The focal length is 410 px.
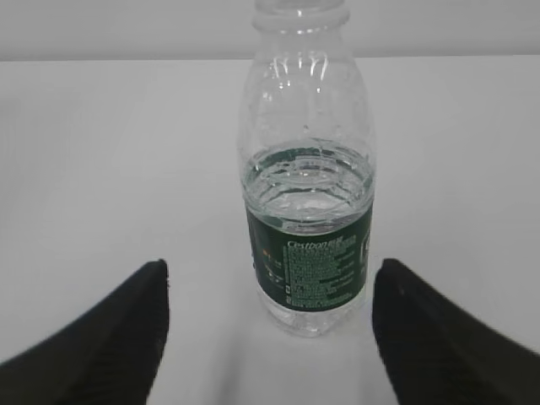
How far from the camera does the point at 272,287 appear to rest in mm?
201

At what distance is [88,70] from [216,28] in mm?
163

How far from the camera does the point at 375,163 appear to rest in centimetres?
32.7

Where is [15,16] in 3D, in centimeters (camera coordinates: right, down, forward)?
(-32.0, -21.4, 52.0)

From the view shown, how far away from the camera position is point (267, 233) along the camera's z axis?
0.585ft

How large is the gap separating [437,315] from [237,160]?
270 millimetres

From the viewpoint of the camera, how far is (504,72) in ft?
1.395

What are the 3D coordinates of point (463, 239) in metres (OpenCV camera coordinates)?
(0.120, 0.033, 0.261)

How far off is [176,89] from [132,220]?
20.3 cm

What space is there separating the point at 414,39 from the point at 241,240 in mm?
341

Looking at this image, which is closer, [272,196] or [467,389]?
[467,389]

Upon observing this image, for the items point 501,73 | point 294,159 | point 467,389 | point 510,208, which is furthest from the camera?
point 501,73

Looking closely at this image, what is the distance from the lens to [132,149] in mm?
368

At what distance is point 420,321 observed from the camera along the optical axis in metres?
0.089

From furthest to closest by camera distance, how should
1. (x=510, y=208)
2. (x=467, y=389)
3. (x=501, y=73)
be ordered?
(x=501, y=73) → (x=510, y=208) → (x=467, y=389)

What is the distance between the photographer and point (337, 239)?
173mm

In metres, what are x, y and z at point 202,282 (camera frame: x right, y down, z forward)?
(-0.042, 0.058, 0.252)

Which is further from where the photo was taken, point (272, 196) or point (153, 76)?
point (153, 76)

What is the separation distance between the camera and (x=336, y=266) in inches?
7.22

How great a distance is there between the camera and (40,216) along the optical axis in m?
0.308

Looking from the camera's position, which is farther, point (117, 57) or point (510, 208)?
point (117, 57)

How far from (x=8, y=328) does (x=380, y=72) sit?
39.7 centimetres
